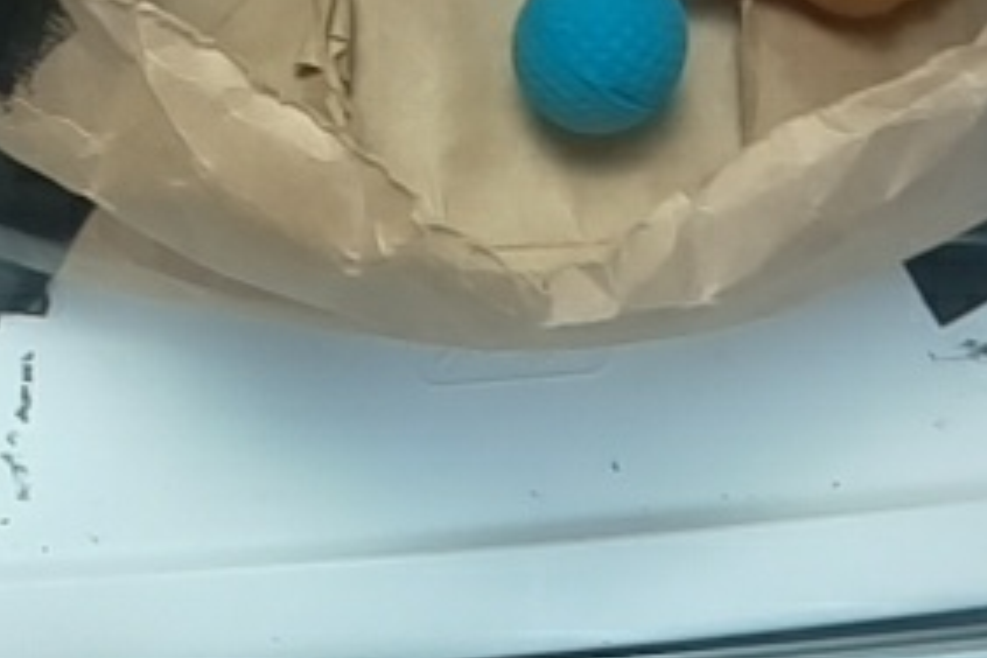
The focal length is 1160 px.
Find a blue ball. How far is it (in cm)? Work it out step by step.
Location: (603, 47)
Edges: (516, 47), (687, 47)
Apparent span = 687 − 516 = 171 px
Real span ≈ 3.8 cm
Distance = focal length × real span ÷ apparent span = 1160 × 3.8 ÷ 171 = 25.8 cm
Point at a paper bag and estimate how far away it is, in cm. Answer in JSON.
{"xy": [190, 99], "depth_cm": 15.7}
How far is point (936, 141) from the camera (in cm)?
15.9
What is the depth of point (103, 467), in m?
0.282
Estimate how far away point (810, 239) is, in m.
0.162
